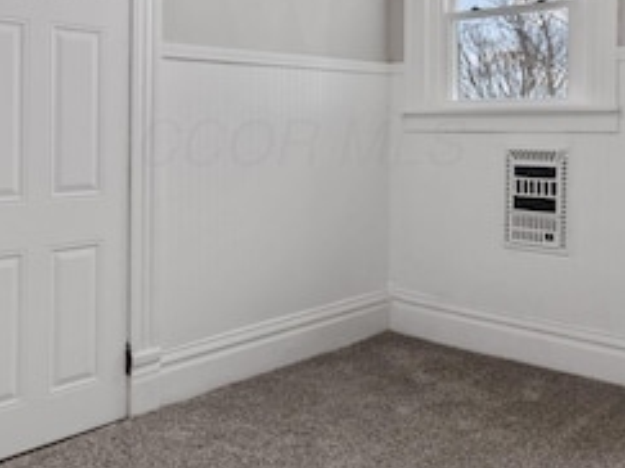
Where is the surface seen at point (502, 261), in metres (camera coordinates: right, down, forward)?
(1.00, 0.13, 4.26)

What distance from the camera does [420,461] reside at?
3.03 meters

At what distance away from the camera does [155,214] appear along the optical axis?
3.45 meters

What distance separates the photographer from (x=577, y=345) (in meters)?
4.02

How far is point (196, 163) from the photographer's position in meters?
3.62

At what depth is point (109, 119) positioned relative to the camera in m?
3.21

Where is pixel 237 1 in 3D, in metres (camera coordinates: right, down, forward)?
(-0.36, -1.12, 3.70)

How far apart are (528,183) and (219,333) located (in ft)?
5.69

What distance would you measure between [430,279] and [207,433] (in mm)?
1769

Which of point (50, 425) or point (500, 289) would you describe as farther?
point (500, 289)

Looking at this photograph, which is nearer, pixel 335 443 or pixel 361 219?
pixel 335 443

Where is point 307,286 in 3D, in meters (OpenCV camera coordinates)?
(-0.03, 0.26, 4.28)

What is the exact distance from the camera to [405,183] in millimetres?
4611

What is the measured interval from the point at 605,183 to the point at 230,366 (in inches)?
78.6

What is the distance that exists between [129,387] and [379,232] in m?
1.81

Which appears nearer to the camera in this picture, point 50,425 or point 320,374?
point 50,425

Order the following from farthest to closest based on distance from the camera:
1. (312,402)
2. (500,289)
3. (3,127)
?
(500,289), (312,402), (3,127)

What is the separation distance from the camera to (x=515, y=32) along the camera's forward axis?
4.16m

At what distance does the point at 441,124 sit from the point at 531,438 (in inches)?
71.8

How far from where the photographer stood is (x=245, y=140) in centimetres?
383

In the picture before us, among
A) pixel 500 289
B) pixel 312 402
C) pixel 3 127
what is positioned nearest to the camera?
pixel 3 127

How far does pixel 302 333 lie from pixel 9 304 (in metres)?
1.67

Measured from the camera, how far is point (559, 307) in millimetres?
4073
